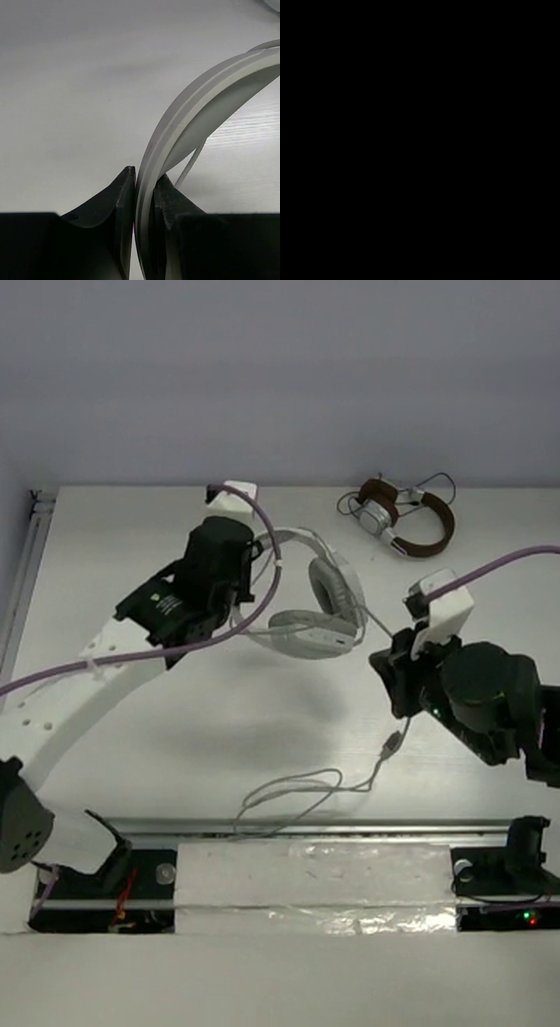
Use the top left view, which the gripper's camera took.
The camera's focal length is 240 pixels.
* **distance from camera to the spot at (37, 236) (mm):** 33
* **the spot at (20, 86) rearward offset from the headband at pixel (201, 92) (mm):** 323
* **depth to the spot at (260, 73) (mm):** 117
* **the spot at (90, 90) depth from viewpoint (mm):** 420
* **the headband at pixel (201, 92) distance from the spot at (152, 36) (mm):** 356
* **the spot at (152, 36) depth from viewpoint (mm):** 430
